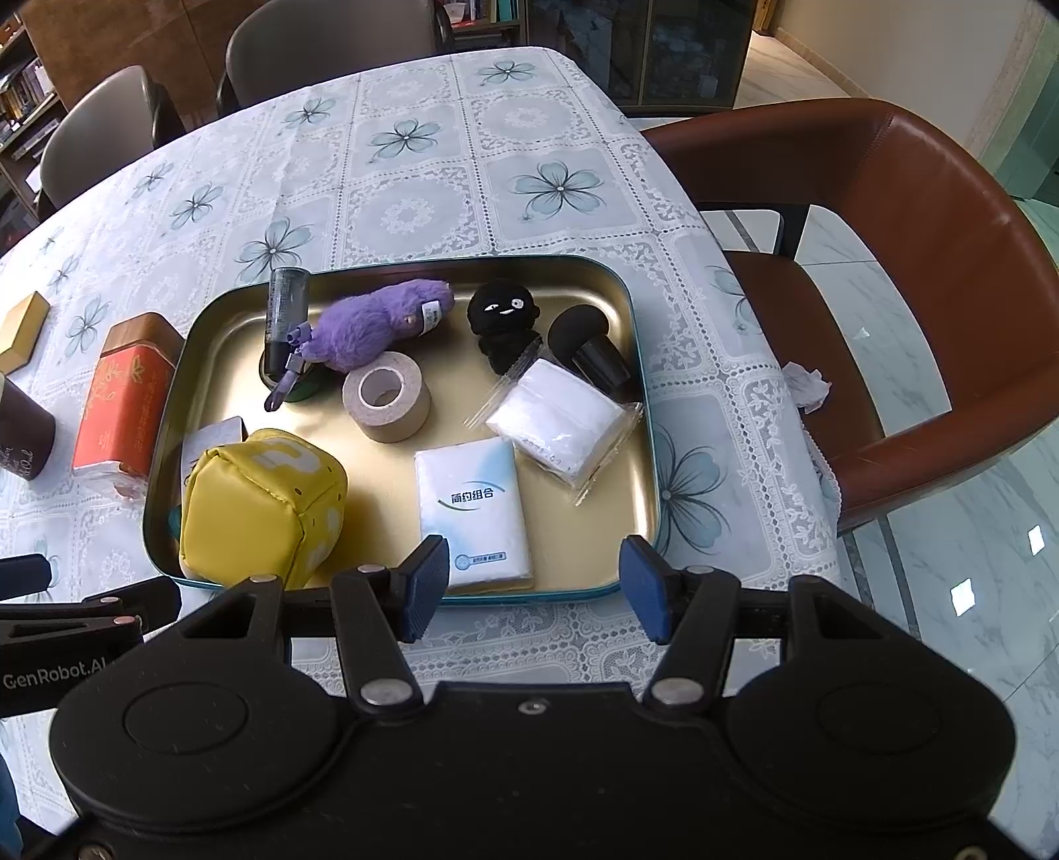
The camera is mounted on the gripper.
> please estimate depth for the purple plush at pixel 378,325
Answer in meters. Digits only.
0.278
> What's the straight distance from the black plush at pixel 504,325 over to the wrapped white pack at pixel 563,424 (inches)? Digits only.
2.9
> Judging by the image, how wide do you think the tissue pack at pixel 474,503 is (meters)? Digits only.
0.052
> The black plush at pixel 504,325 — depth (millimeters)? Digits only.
289
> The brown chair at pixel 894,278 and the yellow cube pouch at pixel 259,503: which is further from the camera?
brown chair
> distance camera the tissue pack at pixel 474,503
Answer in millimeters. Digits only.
244
